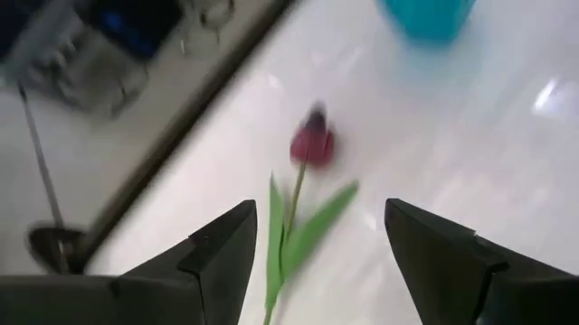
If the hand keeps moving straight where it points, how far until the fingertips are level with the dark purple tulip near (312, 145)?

14.1 cm.

